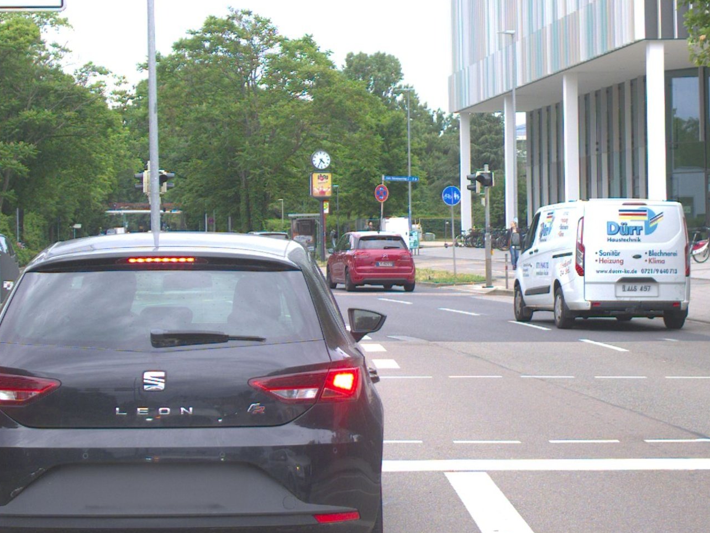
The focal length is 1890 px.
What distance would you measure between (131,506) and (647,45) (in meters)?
67.9

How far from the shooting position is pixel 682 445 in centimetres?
1290

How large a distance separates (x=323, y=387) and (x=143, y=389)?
660 mm

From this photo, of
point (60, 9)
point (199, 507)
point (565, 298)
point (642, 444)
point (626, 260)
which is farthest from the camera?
point (565, 298)

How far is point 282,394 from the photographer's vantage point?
22.5 ft

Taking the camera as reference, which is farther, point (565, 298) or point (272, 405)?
point (565, 298)

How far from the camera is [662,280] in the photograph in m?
28.1

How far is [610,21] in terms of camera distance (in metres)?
77.3

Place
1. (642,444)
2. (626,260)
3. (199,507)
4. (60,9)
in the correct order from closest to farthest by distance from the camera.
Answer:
(199,507)
(642,444)
(60,9)
(626,260)

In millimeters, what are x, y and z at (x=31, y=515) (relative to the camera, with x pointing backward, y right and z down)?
(-6761, -1159, 884)

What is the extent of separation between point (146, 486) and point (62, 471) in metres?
0.32

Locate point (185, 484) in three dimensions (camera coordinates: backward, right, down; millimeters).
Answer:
(-6818, -612, 780)

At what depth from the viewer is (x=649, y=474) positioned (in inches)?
448

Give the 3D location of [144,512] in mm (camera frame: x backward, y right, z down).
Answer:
(-6693, -746, 866)

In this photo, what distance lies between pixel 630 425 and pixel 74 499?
8.10 m

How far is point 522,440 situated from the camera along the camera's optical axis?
13.2m

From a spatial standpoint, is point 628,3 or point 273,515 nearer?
point 273,515

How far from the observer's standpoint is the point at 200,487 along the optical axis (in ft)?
22.5

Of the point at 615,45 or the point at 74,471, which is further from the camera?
the point at 615,45

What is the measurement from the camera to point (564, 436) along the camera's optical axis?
535 inches

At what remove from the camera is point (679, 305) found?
28.0m

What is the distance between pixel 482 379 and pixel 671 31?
2121 inches

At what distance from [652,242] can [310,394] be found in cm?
2165
